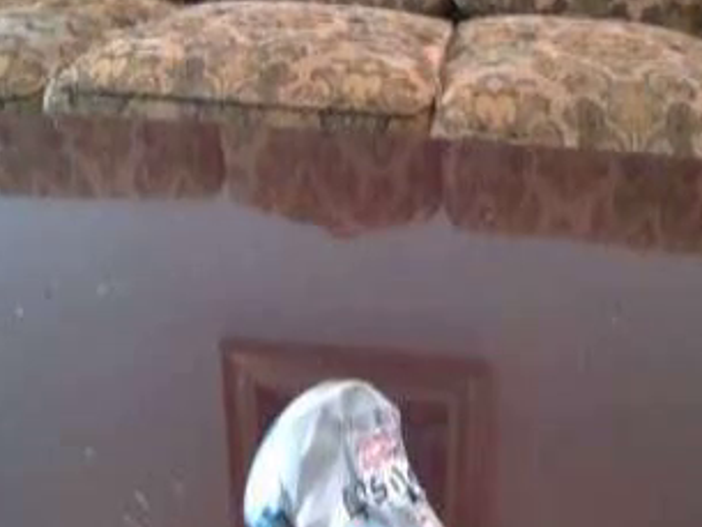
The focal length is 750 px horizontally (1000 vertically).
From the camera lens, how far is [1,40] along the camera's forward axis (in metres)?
1.195

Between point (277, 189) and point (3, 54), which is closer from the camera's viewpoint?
point (277, 189)

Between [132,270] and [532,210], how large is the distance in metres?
0.283

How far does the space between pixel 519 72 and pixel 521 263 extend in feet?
2.095

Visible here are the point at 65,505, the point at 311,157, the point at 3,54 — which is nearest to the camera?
the point at 65,505

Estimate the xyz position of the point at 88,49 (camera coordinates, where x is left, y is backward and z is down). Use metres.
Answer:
(0.422, -1.260, -0.256)

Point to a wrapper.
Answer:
(339, 486)

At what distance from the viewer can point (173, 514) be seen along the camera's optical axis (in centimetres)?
29.4

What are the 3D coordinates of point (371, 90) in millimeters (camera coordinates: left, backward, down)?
(-29, -1041, -175)

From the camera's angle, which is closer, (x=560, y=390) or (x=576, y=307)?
(x=560, y=390)

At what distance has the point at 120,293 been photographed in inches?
17.75

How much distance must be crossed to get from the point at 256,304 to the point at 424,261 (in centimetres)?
11.4

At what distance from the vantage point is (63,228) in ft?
1.736

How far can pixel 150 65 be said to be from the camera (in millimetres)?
1101

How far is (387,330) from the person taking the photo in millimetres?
412

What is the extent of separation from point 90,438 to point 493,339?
0.680 feet

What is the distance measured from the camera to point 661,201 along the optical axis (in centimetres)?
57.0

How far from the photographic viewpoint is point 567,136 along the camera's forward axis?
38.64 inches
